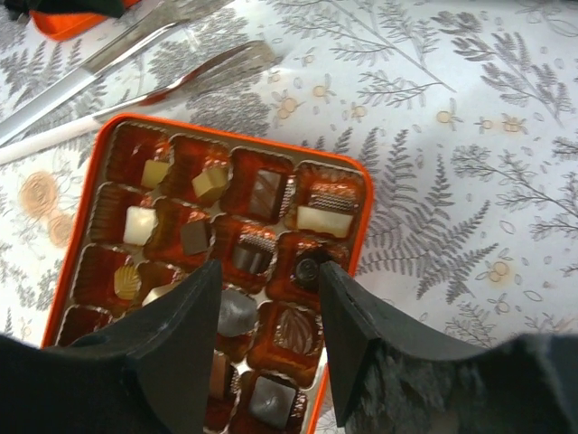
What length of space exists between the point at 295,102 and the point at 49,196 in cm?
22.5

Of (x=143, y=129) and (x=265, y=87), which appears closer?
(x=143, y=129)

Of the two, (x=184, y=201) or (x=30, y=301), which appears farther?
(x=30, y=301)

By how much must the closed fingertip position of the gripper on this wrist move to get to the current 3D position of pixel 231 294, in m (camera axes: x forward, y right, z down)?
(0.114, -0.032, 0.032)

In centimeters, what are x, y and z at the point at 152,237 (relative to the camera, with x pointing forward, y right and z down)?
(26.1, -9.3, 1.4)

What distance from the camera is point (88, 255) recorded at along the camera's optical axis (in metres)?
0.26

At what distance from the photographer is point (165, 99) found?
0.31 meters

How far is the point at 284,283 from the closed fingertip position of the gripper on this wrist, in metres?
0.12

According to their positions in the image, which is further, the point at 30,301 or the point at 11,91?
the point at 11,91

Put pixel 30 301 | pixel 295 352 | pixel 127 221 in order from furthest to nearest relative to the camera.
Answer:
pixel 30 301 > pixel 127 221 > pixel 295 352

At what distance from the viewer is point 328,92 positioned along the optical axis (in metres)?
0.29

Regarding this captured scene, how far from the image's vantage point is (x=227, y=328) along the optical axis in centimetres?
26.0

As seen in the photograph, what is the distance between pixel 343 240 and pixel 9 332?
29.6 centimetres

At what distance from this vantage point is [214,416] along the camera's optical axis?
0.24m

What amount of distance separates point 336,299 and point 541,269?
8.07 inches

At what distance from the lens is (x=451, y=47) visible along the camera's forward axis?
27.4cm

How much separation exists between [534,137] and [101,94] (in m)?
0.33

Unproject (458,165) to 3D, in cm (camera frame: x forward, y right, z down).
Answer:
(26.6, 11.3, -3.5)

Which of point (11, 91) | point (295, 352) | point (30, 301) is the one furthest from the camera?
point (11, 91)

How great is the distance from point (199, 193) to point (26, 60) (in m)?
0.23

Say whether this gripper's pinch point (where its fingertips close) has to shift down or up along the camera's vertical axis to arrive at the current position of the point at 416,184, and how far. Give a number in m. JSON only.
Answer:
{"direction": "up", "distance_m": 0.042}

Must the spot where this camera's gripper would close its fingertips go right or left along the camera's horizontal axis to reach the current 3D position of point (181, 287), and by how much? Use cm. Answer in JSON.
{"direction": "left", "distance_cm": 2.3}

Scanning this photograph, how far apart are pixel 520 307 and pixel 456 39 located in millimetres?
184

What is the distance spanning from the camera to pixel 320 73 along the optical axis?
0.953ft

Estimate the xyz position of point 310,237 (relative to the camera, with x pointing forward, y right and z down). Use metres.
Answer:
(0.260, 0.014, 0.014)

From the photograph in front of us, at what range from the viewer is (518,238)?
0.836 feet

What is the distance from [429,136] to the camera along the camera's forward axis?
27.1 cm
